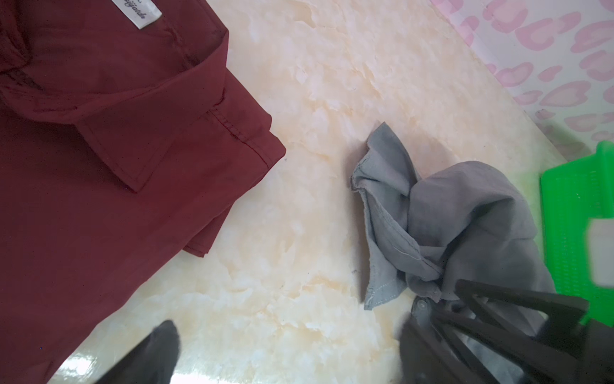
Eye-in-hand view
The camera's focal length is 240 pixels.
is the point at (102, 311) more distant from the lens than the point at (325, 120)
no
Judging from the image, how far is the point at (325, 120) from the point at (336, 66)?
8 centimeters
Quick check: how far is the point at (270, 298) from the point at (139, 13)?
25 centimeters
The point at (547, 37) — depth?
49 centimeters
